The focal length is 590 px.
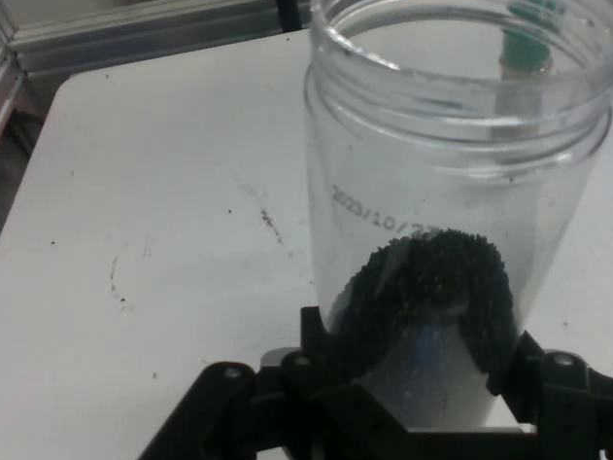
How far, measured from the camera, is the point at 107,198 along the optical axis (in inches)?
19.00

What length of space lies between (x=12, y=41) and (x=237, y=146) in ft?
1.653

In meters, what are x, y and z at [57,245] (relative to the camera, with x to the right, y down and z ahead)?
(-0.190, 0.012, 0.453)

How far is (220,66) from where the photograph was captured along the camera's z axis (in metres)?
0.602

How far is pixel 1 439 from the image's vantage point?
0.343 m

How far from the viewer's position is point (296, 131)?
0.505m

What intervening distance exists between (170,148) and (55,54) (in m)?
0.422

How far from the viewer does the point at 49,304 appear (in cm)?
41.1

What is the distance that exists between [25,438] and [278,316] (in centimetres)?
16.0

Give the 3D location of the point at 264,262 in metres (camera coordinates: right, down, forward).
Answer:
(-0.029, 0.022, 0.406)

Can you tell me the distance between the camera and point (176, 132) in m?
0.533

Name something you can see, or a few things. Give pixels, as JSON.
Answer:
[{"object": "jar", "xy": [448, 201]}]

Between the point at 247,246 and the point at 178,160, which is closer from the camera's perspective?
the point at 247,246

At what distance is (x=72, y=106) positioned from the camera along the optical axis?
23.39 inches

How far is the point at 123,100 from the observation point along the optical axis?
58.7 cm

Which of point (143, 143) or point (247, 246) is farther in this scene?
point (143, 143)

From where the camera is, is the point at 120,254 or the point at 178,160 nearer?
the point at 120,254

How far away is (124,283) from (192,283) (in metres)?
0.050
